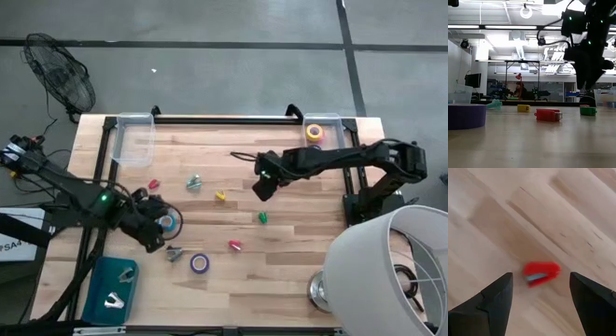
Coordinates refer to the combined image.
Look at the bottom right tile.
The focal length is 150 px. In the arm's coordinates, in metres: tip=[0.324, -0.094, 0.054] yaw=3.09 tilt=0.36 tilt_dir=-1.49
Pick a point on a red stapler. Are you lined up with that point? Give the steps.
Red stapler: at (541, 273)
Going straight down, the gripper lands at: (541, 269)
Offset right in the picture ≈ 0.000 m
Offset up in the picture ≈ -0.004 m
Picture right, in the arm's axes = (cos(yaw), sin(yaw)) = (cos(3.09), sin(3.09)) = (-0.999, 0.052)
Picture up, in the arm's axes = (-sin(yaw), cos(yaw)) = (-0.052, -0.999)
Move = offset right · picture right + offset up · picture up = 0.000 · (-0.999, 0.052) + (-0.004) · (-0.052, -0.999) = (0.000, 0.004) m
New position = tip + move = (0.324, -0.094) + (0.000, 0.004) = (0.324, -0.090) m
Distance to move = √(0.000² + 0.004²) = 0.004 m
Lined up (within 0.02 m)? 0.004 < 0.02, so yes
